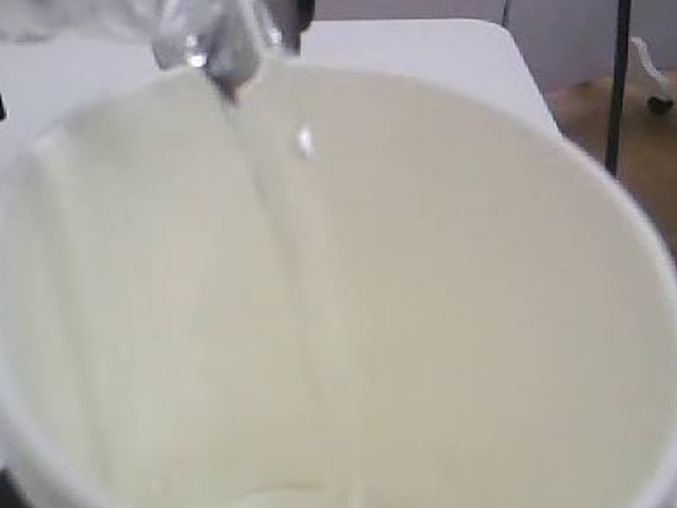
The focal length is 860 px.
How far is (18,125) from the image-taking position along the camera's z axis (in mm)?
456

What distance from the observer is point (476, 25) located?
1.888 ft

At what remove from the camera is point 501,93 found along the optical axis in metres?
0.492

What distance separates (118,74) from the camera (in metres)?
0.513

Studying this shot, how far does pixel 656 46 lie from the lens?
2.206 m

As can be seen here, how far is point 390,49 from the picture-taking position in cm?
54.2

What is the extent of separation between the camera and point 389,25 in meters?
0.576

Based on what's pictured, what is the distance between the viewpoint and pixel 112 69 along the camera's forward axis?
1.705ft
